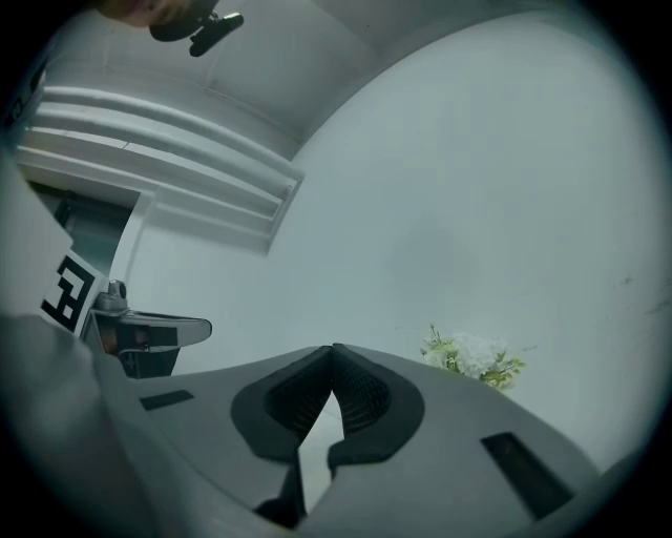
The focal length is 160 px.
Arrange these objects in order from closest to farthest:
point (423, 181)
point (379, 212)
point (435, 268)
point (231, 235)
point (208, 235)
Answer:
1. point (435, 268)
2. point (423, 181)
3. point (379, 212)
4. point (208, 235)
5. point (231, 235)

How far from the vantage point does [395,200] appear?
0.447m

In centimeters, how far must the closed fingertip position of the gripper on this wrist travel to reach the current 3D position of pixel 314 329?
53.6

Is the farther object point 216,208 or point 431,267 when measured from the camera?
point 216,208

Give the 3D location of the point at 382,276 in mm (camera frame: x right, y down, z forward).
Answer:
(131, 29, 434)

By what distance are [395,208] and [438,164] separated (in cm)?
18.1

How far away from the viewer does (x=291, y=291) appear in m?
0.793

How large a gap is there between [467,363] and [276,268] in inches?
40.22

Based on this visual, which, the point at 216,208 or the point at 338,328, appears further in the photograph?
the point at 216,208

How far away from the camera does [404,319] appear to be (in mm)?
362

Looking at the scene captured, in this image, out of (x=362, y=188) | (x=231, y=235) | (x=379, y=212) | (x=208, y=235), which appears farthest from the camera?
(x=231, y=235)

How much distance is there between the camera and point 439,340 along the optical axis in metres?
0.219

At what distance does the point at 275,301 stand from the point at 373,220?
730 mm

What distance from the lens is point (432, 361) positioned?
7.29 inches

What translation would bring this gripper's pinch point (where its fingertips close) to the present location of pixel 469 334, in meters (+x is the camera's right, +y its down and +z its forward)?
(0.276, 0.084, 0.142)

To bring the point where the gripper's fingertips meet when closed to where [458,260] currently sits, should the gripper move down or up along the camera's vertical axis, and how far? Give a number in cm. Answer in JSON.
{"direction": "up", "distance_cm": 6.7}

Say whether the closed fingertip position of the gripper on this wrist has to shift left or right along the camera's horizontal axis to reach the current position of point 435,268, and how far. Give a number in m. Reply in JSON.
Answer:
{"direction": "right", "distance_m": 0.236}

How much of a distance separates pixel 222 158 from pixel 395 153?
41.70 inches

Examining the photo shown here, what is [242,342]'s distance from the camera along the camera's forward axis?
3.113 ft

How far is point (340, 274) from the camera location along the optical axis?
1.832 feet

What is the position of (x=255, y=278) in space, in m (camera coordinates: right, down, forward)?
(-0.622, 0.098, 1.150)

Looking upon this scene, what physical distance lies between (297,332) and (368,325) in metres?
0.384

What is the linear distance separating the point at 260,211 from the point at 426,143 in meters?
1.327

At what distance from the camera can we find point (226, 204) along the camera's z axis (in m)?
1.101

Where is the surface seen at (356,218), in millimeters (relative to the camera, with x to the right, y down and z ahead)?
(74, -175, 556)

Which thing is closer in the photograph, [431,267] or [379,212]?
[431,267]

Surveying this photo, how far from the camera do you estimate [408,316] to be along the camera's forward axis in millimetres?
356
